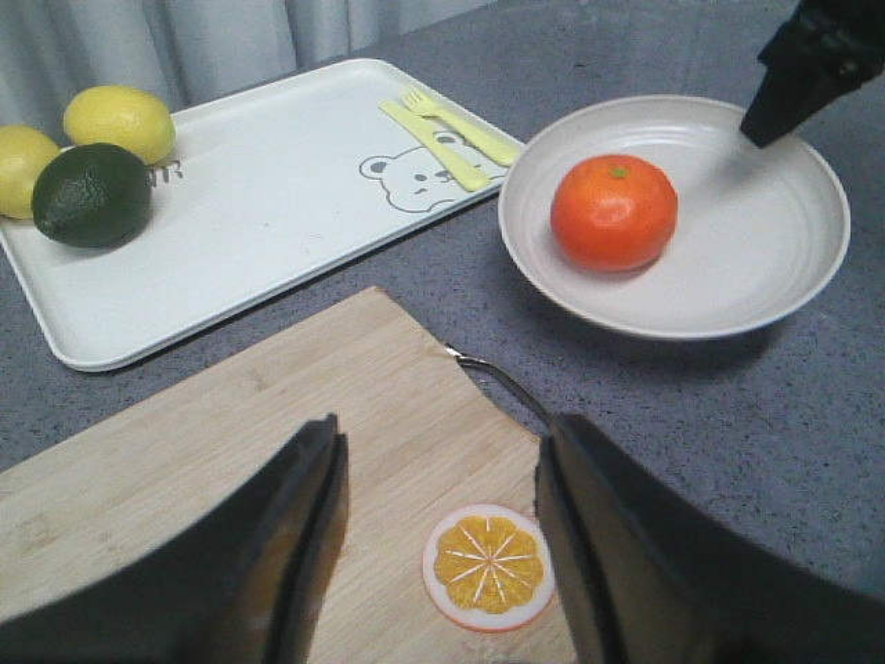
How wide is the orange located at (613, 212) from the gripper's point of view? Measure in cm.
7.4 centimeters
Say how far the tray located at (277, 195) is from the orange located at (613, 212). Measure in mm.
271 millimeters
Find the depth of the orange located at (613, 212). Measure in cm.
39.6 centimeters
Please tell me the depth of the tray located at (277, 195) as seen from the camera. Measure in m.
0.536 meters
